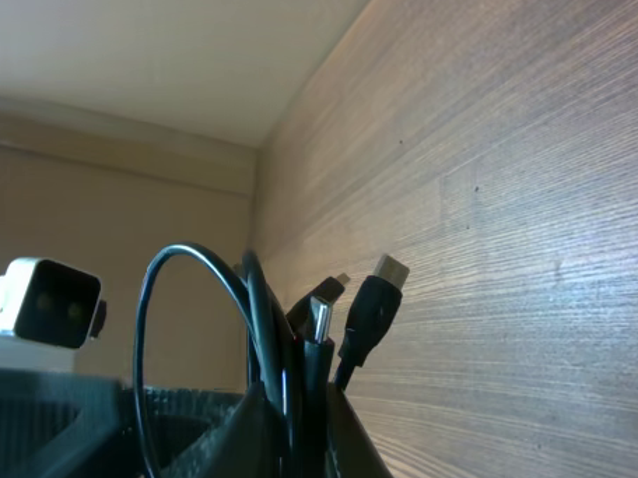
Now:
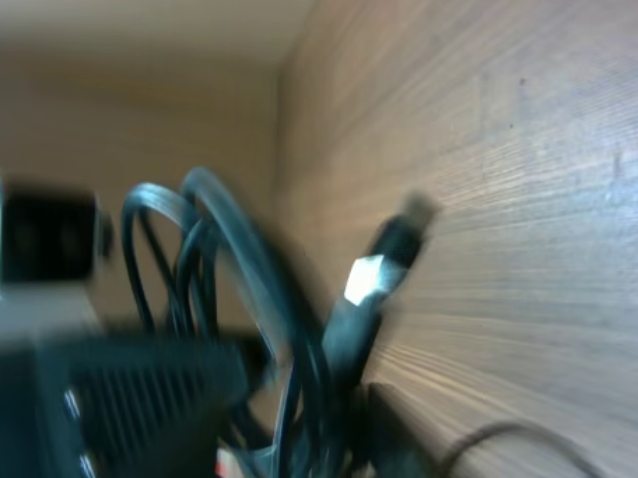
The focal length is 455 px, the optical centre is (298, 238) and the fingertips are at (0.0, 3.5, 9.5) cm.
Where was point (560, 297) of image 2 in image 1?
[511, 389]
